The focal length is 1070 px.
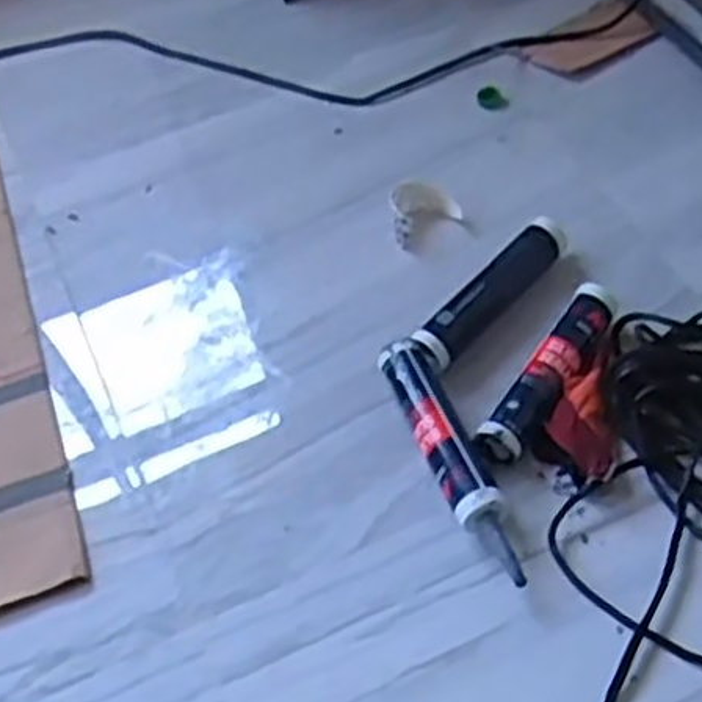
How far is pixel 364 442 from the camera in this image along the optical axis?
1039 mm

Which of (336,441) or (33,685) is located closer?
(33,685)

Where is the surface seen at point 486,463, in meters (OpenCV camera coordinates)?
(0.129, 0.108, 1.004)

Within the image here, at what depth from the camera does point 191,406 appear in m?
1.12

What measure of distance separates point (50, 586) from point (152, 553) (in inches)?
3.72

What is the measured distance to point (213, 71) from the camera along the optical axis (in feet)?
4.83

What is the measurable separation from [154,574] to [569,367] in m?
0.43

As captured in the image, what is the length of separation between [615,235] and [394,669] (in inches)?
22.72

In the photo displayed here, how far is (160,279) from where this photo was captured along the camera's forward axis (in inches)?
49.58

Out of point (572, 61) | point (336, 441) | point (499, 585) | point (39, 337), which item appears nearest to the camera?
point (499, 585)

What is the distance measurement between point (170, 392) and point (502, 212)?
42.4cm

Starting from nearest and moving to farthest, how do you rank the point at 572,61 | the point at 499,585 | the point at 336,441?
1. the point at 499,585
2. the point at 336,441
3. the point at 572,61

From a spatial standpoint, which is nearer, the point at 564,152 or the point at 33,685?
the point at 33,685

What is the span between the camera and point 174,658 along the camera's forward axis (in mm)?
929

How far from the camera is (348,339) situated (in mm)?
1133

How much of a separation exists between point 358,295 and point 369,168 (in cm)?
19.9

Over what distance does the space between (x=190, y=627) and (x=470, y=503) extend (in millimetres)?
272

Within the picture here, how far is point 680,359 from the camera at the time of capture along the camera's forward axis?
1.01 meters

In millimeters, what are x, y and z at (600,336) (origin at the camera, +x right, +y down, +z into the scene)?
(248, -14, 1045)

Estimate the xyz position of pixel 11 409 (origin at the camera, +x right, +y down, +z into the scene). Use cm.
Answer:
(-34.8, 6.4, 114.3)

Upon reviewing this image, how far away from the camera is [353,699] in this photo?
87.1cm

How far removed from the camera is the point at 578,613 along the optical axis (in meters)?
0.89
